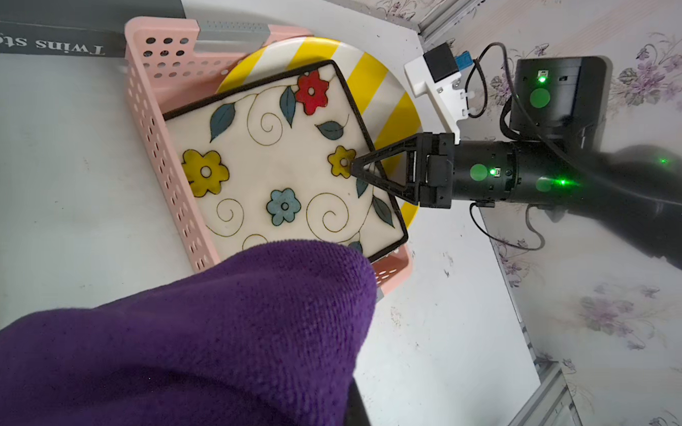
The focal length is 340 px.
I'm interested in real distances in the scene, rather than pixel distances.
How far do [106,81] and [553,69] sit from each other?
0.399m

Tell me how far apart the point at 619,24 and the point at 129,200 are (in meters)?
0.776

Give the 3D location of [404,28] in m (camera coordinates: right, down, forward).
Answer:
(0.135, -0.371, 0.718)

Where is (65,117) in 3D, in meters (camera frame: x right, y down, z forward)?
(-0.242, -0.078, 0.287)

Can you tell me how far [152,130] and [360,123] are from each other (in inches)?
8.34

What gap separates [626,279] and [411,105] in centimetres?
52.3

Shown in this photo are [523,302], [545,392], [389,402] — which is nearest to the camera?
[389,402]

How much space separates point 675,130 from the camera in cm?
55.7

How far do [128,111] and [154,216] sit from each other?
3.98 inches

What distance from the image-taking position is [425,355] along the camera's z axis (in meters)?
0.490

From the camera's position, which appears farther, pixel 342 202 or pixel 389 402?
pixel 389 402

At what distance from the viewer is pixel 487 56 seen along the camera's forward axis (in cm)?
73.7

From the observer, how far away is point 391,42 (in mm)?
667

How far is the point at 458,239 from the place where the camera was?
0.619 m

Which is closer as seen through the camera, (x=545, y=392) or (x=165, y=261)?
(x=165, y=261)

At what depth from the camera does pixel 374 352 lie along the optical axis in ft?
1.423

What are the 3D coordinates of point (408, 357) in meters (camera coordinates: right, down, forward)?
(0.089, 0.179, 0.467)

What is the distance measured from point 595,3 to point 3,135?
0.841 metres

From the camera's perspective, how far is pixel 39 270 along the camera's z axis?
0.253m

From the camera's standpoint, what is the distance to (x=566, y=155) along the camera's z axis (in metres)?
0.291

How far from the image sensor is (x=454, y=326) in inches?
21.54

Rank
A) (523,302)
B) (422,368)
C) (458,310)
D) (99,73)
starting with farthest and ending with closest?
1. (523,302)
2. (458,310)
3. (422,368)
4. (99,73)
